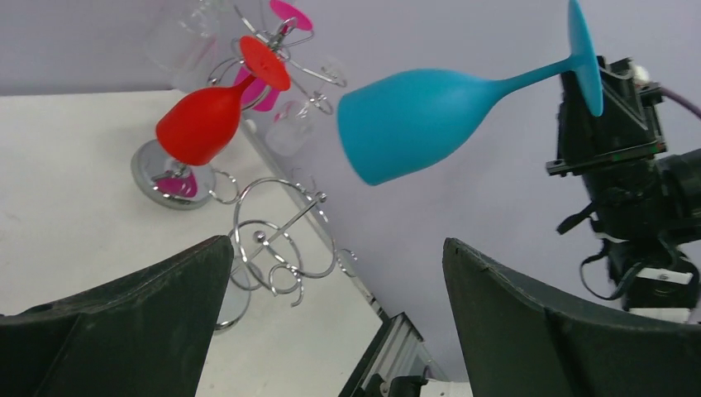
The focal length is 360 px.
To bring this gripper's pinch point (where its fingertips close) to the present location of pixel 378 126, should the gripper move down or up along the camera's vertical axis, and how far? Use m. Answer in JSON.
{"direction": "up", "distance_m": 0.073}

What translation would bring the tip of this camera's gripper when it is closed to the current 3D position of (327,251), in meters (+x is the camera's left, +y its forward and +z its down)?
(0.044, 0.703, 0.097)

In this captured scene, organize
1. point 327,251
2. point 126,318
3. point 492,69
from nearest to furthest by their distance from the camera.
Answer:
point 126,318 → point 492,69 → point 327,251

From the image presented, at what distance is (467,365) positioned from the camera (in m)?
0.117

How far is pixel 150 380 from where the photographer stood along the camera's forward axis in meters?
0.089

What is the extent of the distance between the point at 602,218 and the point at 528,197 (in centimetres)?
38.3

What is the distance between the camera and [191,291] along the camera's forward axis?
0.364ft

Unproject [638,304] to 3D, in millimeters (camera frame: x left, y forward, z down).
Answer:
(-287, 350, 101)

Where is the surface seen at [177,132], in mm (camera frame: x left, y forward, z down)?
(210, 437, -86)

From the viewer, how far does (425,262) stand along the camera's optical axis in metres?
0.847

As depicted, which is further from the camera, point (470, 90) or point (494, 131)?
point (494, 131)

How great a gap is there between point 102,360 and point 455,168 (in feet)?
2.426

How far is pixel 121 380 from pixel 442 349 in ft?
3.057

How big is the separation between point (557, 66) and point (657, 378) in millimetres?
253

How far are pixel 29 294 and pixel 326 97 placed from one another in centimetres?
62.7

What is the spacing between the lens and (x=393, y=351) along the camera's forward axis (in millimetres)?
825

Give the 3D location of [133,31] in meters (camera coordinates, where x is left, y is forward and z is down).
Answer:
(0.354, 0.581, -0.283)

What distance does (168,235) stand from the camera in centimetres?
58.8

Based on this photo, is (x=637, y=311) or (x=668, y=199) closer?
(x=668, y=199)

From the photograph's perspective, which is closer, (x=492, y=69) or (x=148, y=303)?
(x=148, y=303)

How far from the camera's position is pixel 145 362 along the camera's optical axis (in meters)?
0.087

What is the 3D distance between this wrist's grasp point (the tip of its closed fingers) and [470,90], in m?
0.170

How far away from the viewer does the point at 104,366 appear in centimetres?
7.2

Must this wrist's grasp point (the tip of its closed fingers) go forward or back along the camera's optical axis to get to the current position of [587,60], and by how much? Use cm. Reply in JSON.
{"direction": "forward", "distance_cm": 7.5}

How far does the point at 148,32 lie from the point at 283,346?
0.522 meters

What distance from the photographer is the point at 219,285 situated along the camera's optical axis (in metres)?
0.136

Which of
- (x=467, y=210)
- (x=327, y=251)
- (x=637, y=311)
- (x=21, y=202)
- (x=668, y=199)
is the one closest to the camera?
(x=668, y=199)
